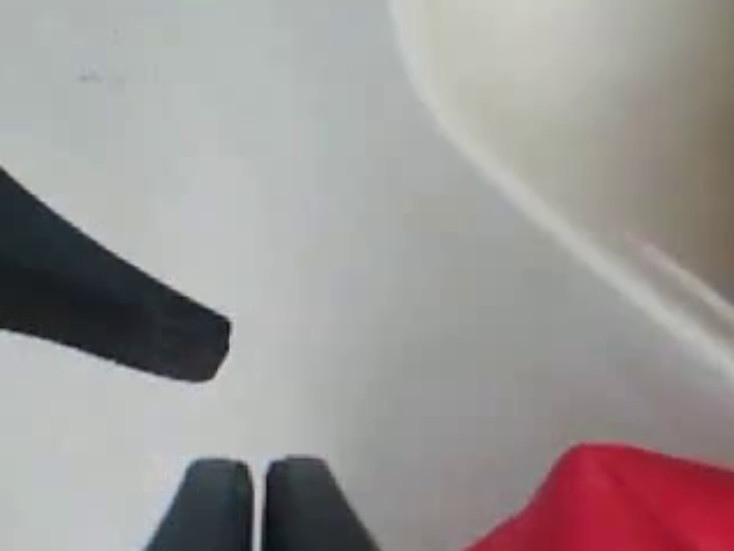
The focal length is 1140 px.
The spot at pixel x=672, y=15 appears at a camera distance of 20cm.
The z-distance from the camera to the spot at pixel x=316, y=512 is 10cm.
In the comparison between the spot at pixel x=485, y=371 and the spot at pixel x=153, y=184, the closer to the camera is the spot at pixel x=485, y=371.
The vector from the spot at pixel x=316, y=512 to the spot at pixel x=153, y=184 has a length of 30cm.
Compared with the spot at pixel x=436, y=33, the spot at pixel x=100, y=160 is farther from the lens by 27cm.
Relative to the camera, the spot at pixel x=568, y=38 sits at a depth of 18cm.
